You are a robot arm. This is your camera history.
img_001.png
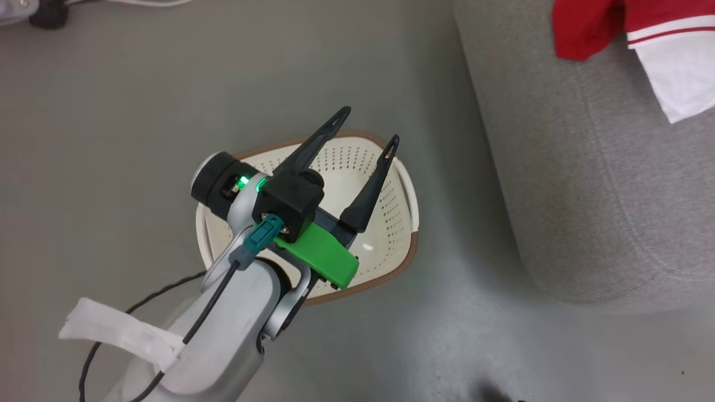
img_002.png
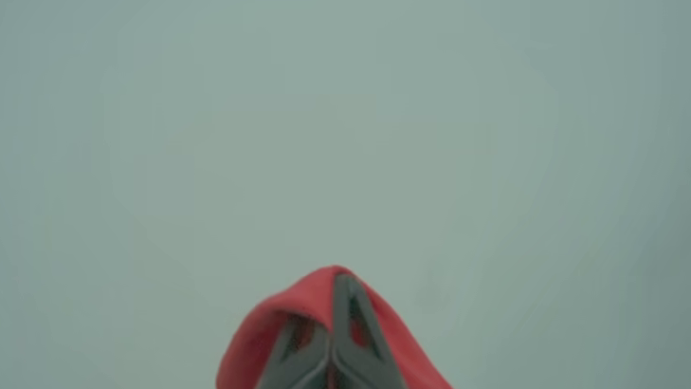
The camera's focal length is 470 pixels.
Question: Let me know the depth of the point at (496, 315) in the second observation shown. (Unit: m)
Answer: 0.508

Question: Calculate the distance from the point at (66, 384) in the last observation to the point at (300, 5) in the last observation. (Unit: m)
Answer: 0.368

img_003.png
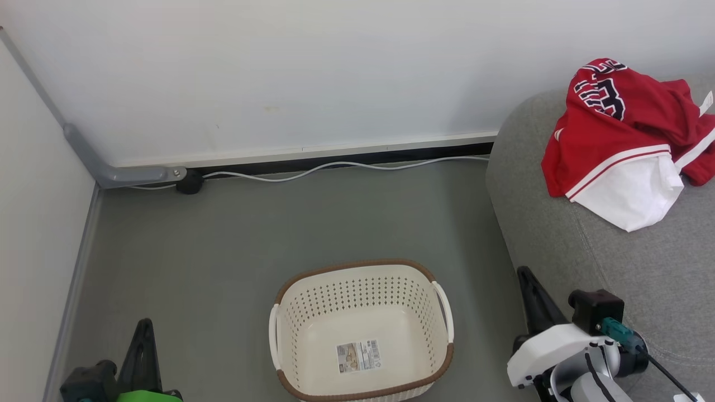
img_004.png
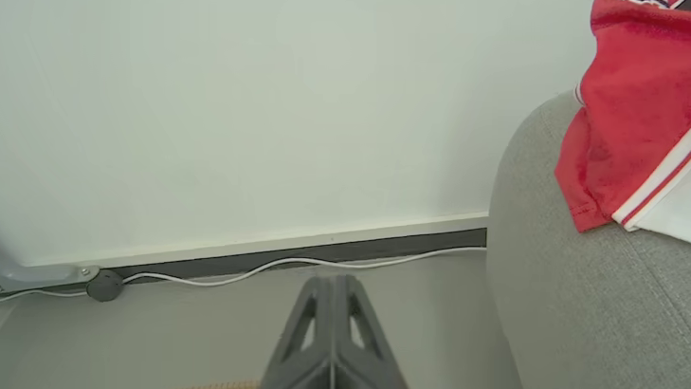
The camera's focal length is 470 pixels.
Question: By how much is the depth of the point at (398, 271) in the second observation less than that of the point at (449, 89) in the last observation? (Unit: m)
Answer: 0.157

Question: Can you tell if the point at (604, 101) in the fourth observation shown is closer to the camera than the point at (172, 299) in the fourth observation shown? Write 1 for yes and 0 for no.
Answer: 1

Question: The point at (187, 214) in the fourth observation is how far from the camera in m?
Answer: 0.728

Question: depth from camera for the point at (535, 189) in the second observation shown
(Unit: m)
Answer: 0.516

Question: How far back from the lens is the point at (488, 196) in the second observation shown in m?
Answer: 0.497

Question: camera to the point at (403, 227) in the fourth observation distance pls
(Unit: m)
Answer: 0.714

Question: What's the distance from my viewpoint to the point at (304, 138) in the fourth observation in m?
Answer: 0.658

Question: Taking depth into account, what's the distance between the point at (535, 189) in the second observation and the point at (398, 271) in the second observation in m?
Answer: 0.177

